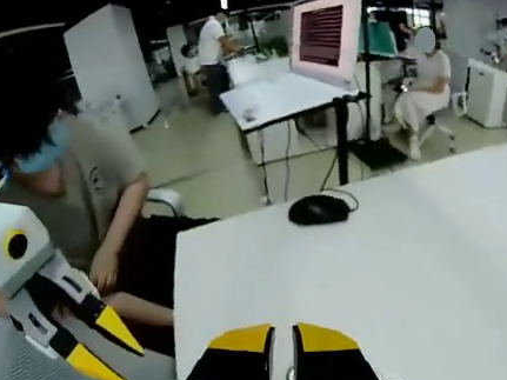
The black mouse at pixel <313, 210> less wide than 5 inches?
Yes

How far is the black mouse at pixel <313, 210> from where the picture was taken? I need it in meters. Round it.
0.45 meters

